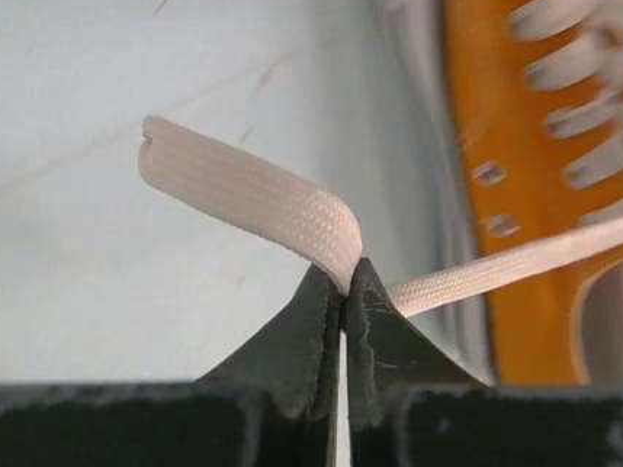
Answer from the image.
| the spot at pixel (559, 251) distance from lens | 18.3 cm |
| the spot at pixel (147, 200) depth (from camera) | 19.3 cm |
| the spot at pixel (456, 5) range from camera | 17.2 cm |
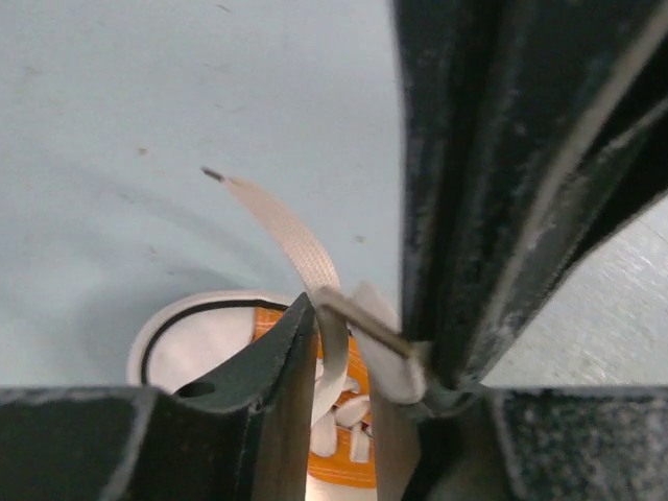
| the spot at pixel (79, 283) distance from lens | 24.0 cm |
| the spot at pixel (136, 92) depth (from camera) | 26.1 cm |
| the spot at pixel (78, 450) range from camera | 3.8 cm |
